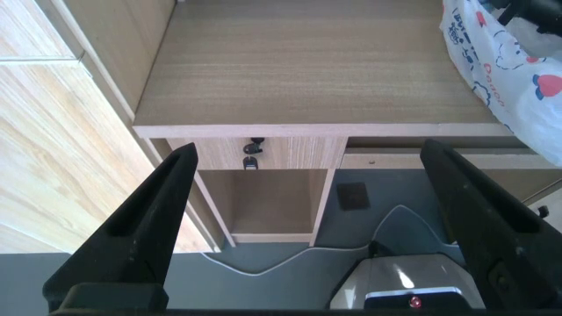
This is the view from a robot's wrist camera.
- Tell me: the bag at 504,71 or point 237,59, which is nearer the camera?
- the bag at 504,71
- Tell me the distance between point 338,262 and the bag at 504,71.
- about 78.6 centimeters
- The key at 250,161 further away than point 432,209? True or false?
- false
